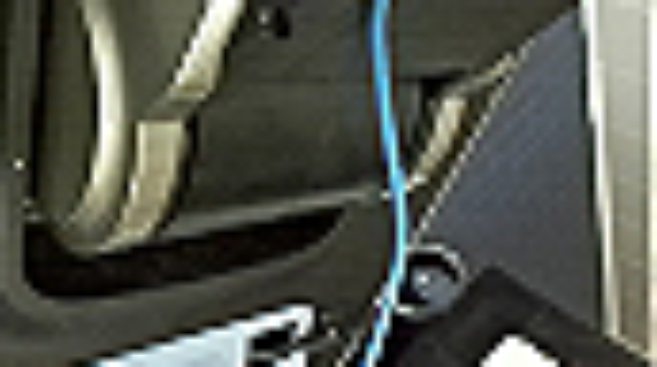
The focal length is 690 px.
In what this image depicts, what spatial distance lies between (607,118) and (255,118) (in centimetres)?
131.8

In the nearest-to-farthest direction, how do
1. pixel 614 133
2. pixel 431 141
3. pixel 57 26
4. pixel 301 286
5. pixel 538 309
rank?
1. pixel 57 26
2. pixel 431 141
3. pixel 301 286
4. pixel 538 309
5. pixel 614 133

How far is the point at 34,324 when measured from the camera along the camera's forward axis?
306 millimetres

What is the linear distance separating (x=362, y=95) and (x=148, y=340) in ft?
0.615

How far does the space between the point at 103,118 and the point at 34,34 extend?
0.153 ft

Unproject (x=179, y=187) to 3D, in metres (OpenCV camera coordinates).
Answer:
(-0.053, 0.001, 0.237)

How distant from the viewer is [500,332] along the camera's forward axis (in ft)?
3.361

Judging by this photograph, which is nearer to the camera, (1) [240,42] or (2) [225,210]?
(1) [240,42]

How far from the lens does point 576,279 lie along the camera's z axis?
1.816 m

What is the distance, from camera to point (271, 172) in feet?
0.879

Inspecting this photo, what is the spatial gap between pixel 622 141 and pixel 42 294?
136.3 cm

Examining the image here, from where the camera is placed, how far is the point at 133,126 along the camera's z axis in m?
0.217

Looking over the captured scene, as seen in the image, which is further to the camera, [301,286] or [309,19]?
[301,286]

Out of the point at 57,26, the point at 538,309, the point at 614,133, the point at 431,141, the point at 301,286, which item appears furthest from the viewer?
the point at 614,133

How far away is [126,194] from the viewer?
22.8 centimetres

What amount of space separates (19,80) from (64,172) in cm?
3.8

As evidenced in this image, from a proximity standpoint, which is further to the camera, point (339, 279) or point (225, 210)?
point (339, 279)

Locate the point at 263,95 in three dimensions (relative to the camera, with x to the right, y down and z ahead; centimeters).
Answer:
(-2.3, -3.1, 24.2)

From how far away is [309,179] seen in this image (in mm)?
288

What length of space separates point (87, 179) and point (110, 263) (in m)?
0.111

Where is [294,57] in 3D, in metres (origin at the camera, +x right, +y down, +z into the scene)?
(-0.011, -0.039, 0.213)

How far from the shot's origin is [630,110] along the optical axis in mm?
1372

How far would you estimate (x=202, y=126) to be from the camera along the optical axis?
229mm
